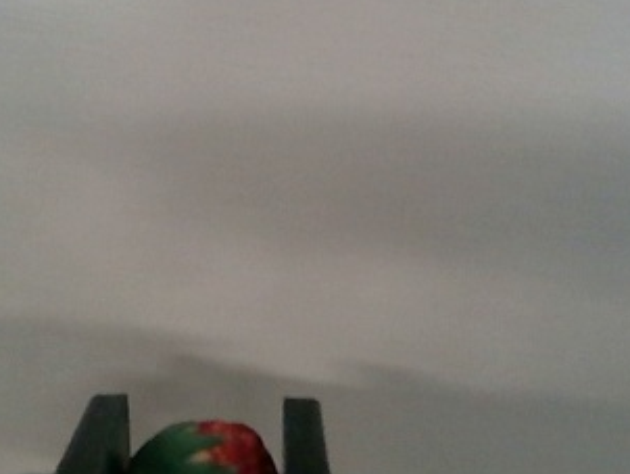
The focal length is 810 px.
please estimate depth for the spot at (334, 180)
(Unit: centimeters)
17.7 centimeters
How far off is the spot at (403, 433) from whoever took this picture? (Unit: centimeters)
19.6 centimeters
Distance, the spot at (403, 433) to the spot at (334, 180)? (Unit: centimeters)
6.3 centimeters
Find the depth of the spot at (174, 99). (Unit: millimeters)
171 millimeters
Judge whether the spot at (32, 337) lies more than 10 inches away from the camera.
no
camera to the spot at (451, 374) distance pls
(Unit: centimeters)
19.2 centimeters
